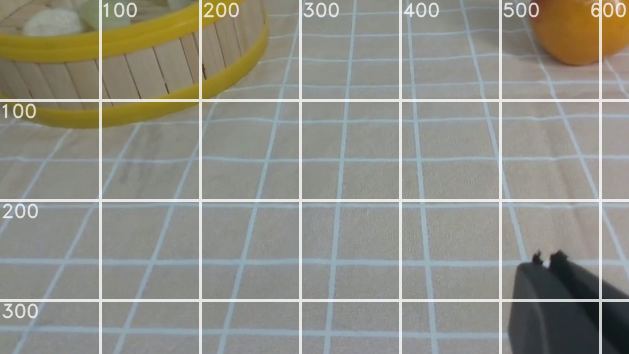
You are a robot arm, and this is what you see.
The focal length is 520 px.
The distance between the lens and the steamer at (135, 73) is 35.4 cm.
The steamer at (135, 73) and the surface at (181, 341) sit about 19.0 cm from each other.
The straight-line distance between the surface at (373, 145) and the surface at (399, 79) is 7.8 cm.
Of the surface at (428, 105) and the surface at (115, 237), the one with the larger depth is the surface at (428, 105).
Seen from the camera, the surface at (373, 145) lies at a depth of 33.4 cm.
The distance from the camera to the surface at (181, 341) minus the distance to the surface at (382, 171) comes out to -6.9 cm.
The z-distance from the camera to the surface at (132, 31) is 34.0 cm.
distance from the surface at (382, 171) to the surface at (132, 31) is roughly 18.3 cm
